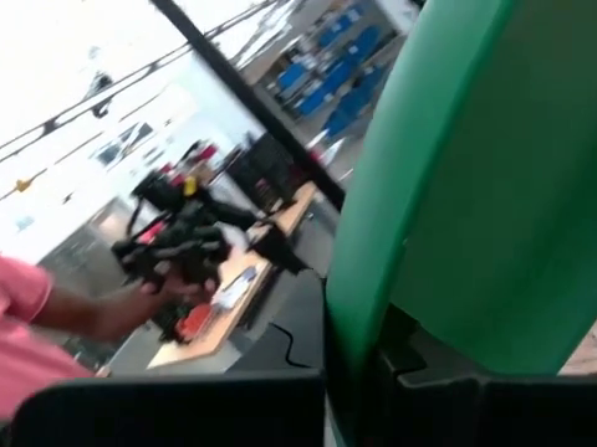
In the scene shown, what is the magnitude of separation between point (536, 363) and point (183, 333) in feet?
6.109

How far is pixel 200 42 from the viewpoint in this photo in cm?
72.2

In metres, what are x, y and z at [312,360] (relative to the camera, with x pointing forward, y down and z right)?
(0.062, 0.021, 0.002)

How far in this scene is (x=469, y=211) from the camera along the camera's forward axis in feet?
0.481

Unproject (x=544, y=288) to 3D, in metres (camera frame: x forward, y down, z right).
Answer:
(0.185, 0.030, 0.114)

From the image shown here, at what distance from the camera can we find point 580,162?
167 mm

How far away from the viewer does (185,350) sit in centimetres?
185.0

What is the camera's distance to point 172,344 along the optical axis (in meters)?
2.009

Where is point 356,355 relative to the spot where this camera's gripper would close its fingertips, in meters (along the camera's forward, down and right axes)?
(-0.032, 0.006, 0.001)

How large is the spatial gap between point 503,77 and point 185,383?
12.9 cm

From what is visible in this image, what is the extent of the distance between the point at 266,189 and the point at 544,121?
2.490 metres

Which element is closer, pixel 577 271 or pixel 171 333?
pixel 577 271

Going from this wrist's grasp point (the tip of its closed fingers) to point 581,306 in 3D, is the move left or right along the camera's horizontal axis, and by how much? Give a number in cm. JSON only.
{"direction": "right", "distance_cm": 12.6}

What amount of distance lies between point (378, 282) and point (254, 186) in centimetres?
255.4

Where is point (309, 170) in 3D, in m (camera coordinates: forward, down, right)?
(0.802, -0.105, 0.021)

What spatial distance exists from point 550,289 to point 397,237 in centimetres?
15.8

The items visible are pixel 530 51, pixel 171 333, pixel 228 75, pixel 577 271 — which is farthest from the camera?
pixel 171 333

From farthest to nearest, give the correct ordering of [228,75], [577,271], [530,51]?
1. [228,75]
2. [577,271]
3. [530,51]

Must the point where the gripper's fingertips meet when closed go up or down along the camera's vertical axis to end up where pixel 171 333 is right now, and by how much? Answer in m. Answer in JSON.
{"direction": "down", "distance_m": 0.505}

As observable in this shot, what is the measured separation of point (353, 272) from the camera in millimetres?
78

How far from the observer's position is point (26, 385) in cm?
66.3

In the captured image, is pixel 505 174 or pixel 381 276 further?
pixel 505 174

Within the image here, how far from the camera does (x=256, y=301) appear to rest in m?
1.904

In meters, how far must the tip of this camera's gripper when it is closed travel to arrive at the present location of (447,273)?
0.063

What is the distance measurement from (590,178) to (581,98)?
41mm

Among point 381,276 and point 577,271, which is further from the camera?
point 577,271

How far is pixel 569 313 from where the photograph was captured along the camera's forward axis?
0.627 feet
